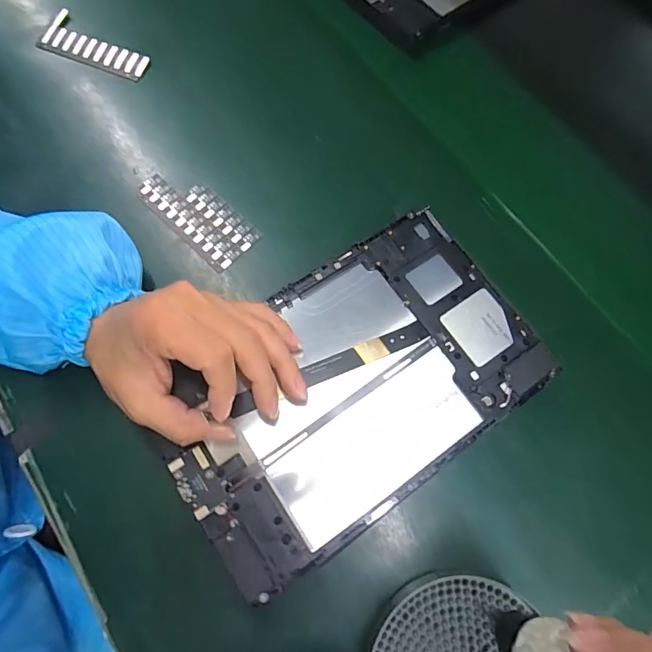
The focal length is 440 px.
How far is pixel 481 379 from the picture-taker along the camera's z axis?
27.9 centimetres

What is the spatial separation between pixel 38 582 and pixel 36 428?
4.14 inches

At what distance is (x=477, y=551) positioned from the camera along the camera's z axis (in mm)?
268

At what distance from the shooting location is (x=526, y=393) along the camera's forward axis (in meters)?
0.276

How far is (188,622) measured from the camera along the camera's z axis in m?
0.253

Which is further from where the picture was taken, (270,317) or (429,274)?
(429,274)

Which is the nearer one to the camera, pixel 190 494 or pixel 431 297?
pixel 190 494

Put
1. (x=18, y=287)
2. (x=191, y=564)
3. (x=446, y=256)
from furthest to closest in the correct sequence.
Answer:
(x=446, y=256) > (x=191, y=564) > (x=18, y=287)

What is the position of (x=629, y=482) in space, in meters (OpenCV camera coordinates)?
(0.193, 0.100, 0.278)

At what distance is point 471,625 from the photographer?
9.91 inches

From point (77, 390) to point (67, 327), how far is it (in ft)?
0.223

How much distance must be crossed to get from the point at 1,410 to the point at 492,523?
0.323 m

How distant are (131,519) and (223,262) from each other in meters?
0.181

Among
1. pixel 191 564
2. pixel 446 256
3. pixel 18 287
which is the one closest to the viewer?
pixel 18 287

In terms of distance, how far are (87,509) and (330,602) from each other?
159mm

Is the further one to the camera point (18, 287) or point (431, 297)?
point (431, 297)

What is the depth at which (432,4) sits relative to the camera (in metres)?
0.402

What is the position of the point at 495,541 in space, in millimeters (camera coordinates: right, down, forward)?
(105, 133, 269)

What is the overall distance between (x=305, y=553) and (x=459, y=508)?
10.5 cm

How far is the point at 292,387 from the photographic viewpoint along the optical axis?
25.1 centimetres

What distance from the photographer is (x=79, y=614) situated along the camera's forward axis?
33.2cm

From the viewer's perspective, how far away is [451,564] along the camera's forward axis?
10.44 inches

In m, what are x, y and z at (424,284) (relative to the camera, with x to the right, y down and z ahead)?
(0.067, -0.028, 0.297)
